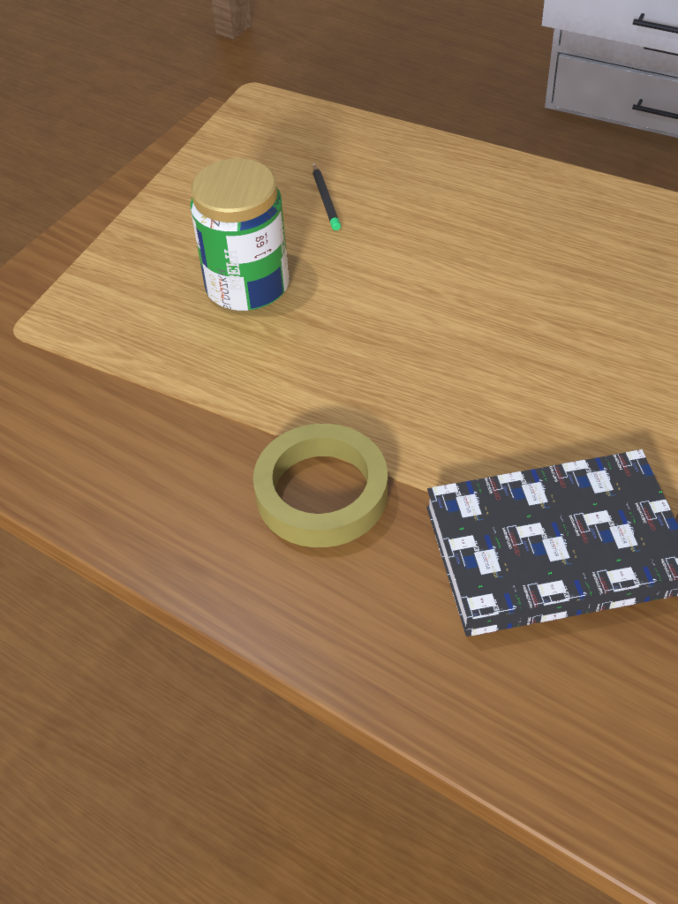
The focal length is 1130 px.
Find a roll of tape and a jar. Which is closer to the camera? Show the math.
Roll of tape: pixel (324, 523), depth ~ 85.8 cm
Jar: pixel (240, 234), depth ~ 96.5 cm
Comparison: 85.8 < 96.5
Closer to the camera: roll of tape
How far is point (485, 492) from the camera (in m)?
0.87
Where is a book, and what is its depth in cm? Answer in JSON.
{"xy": [555, 541], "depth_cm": 83.8}
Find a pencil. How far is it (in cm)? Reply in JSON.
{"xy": [326, 199], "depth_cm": 112.7}
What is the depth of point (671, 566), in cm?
82.1
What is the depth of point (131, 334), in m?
1.03
